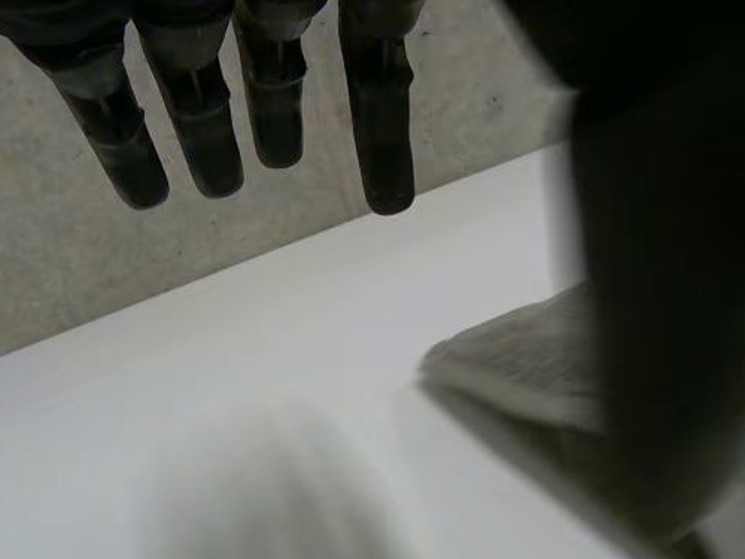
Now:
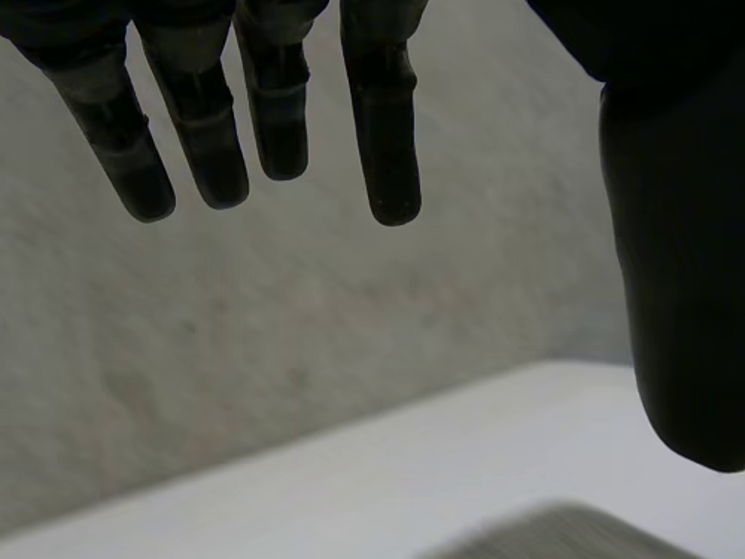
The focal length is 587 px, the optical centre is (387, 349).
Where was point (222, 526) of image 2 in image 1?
[456, 222]
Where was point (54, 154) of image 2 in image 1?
out of view
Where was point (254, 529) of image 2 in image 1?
[484, 221]
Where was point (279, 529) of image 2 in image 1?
[507, 219]
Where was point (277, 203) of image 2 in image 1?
out of view
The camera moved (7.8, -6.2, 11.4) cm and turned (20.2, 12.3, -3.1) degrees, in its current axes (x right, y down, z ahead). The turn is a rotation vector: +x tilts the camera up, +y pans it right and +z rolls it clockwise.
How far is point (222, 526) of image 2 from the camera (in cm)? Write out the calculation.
In image 1: (456, 222)
Lens distortion: small
Without the rotation = (456, 222) rotated by (-20.2, -12.3, 3.1) degrees = (329, 433)
Disparity in x = 329 − 222 = 107 px
Pixels from centre = 329 − 387 = -58 px
Depth = (focal length × move right − pixels from centre × move ahead) / disparity = (587 × 7.8 − (-58) × 11.4) / 107 = (4578.6 − (-661.2)) / 107 = 5239.8 / 107 = 49.0 cm
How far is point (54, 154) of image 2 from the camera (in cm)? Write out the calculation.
In image 1: out of view, so can't triangulate
Depth by eye ≈ 50.7 cm
